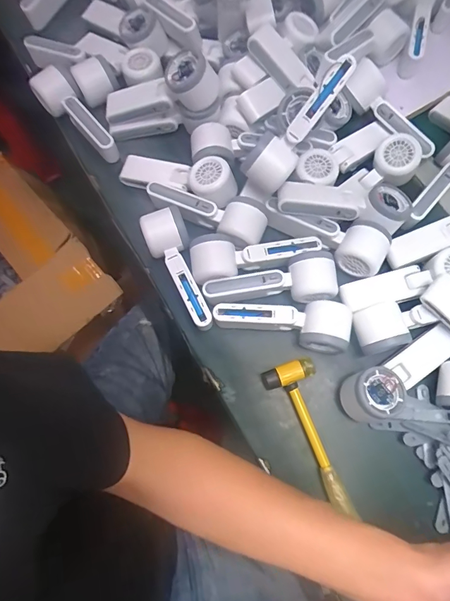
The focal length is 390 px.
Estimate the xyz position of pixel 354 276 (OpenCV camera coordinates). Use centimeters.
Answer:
(16.9, -3.2, 51.3)

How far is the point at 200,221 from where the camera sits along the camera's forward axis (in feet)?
1.745

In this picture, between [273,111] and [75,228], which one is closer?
[273,111]

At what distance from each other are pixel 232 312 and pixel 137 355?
0.284m

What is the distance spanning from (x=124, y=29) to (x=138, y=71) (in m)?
0.062

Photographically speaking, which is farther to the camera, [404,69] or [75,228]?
[75,228]

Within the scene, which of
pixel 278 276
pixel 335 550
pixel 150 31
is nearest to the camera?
pixel 335 550

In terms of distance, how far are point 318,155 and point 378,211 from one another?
0.110m

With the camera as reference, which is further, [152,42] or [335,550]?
[152,42]

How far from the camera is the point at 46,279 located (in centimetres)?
77.7

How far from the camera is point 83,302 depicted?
2.664ft

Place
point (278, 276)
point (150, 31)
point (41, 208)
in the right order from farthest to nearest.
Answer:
point (41, 208)
point (150, 31)
point (278, 276)

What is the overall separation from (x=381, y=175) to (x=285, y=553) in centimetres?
45.9

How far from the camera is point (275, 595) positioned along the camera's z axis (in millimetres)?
606

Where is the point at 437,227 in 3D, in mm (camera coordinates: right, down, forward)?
(281, -96, 517)

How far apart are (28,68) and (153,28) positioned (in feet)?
0.699

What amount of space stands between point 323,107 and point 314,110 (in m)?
0.011

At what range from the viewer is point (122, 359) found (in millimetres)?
684

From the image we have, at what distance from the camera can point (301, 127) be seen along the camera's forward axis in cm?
45.8

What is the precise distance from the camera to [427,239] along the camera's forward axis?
51.8 cm

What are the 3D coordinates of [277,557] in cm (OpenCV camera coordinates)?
(4.6, 22.3, 34.1)

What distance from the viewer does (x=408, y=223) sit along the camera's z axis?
20.29 inches

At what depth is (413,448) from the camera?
47.7 cm
